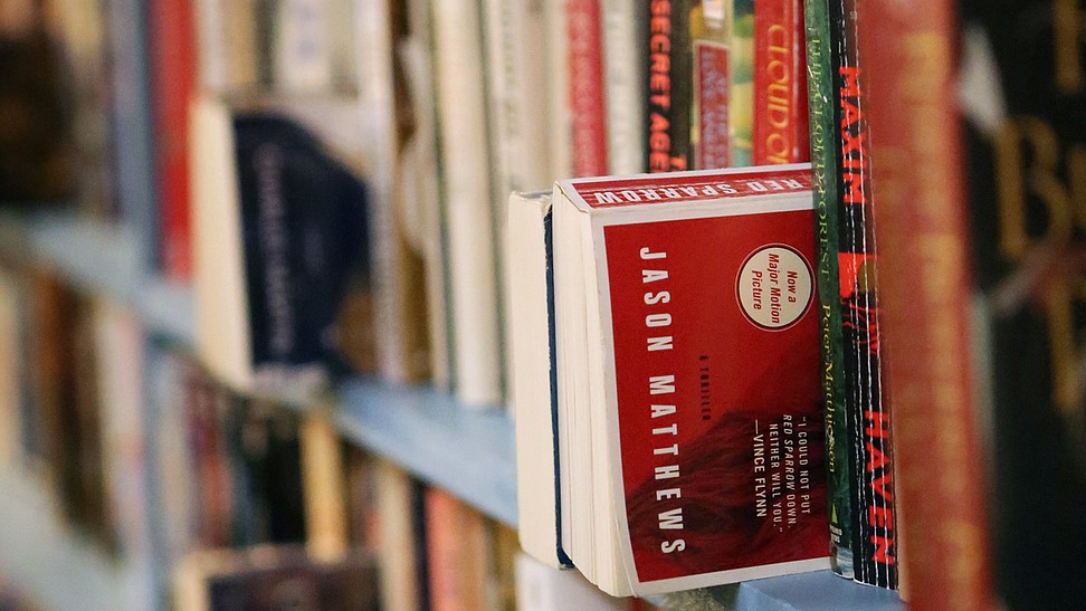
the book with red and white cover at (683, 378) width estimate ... 10.6 cm
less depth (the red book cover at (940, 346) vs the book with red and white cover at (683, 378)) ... The red book cover
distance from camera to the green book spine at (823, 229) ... 80.3 cm
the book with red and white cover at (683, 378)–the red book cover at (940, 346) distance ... 15.6 cm
